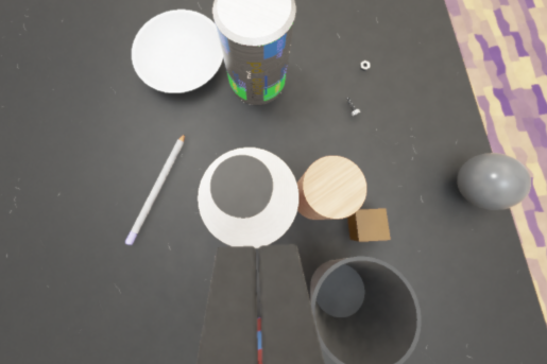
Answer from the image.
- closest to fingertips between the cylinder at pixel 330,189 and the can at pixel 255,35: the cylinder
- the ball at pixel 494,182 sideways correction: 0.220 m to the right
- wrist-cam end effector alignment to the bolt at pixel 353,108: 0.115 m to the right / 0.005 m up
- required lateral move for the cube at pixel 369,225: right
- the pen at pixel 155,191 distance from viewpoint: 0.308 m
